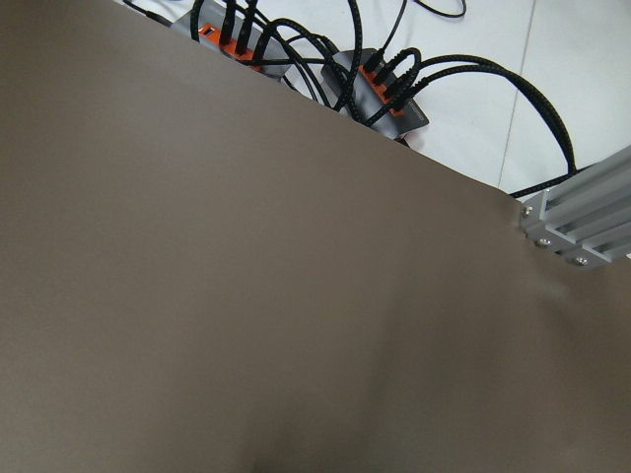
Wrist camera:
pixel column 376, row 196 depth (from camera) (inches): 12.6
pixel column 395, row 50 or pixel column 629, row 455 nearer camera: pixel column 629, row 455
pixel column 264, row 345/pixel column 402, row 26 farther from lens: pixel column 402, row 26
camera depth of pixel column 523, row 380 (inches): 12.1
